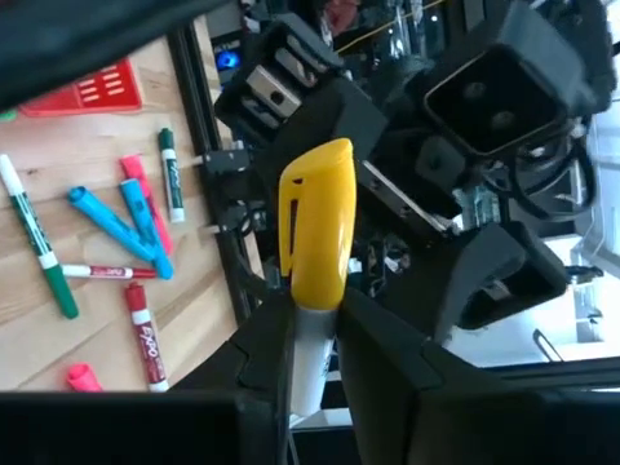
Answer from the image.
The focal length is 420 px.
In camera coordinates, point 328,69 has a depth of 0.18 metres.
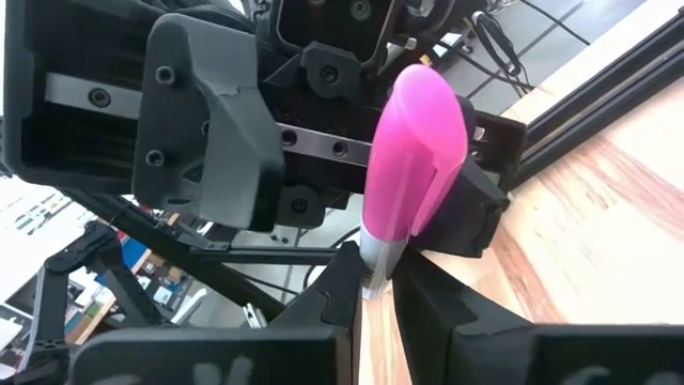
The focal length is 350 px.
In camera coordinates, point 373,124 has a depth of 0.14 metres.
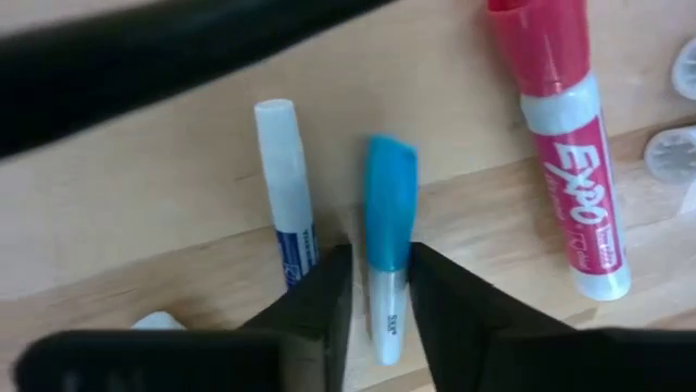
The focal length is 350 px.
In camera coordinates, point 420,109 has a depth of 0.09 metres.
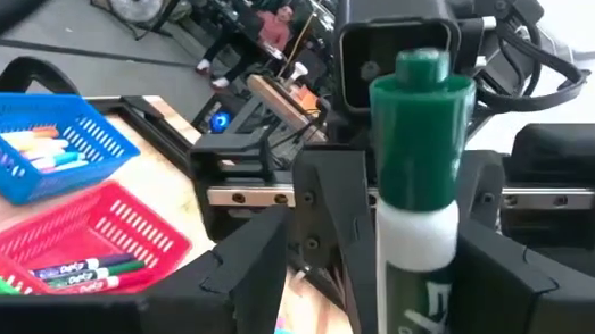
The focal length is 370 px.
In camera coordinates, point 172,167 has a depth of 0.63 metres.
